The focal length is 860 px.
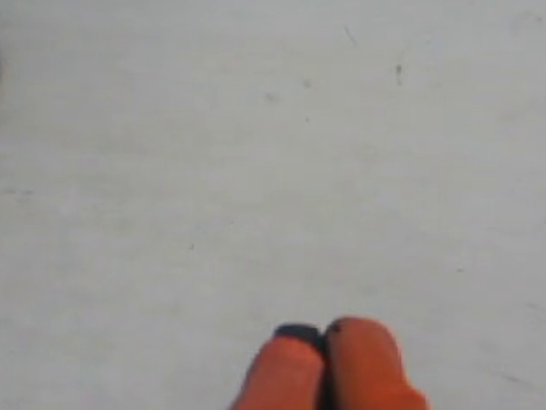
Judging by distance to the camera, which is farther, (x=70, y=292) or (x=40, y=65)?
(x=40, y=65)

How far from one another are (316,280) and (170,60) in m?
0.223

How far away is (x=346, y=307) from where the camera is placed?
36.9 cm

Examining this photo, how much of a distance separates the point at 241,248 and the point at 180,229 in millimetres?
34

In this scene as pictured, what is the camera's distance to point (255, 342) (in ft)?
1.174

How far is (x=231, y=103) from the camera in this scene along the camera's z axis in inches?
19.78

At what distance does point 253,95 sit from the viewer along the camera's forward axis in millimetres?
508

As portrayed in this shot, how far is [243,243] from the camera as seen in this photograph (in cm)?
40.6

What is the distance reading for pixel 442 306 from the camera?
366 millimetres

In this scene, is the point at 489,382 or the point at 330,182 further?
the point at 330,182

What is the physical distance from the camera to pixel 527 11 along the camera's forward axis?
57.4cm

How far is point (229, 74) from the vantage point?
1.737ft

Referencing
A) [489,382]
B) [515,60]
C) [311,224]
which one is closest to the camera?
[489,382]

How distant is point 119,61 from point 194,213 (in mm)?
167

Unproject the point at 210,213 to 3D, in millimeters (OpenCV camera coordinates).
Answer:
(-31, 4, 424)

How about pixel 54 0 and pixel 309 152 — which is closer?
pixel 309 152

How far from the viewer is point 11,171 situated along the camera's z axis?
46.1 cm

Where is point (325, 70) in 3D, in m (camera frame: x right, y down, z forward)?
(0.032, -0.083, 0.525)

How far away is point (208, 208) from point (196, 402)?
11.7 cm

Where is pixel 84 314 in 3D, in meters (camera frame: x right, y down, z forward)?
(-0.080, 0.046, 0.377)

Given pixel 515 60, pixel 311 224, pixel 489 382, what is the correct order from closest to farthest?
pixel 489 382, pixel 311 224, pixel 515 60

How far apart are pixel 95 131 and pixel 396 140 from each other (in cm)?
16.8

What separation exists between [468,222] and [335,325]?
9.1 centimetres
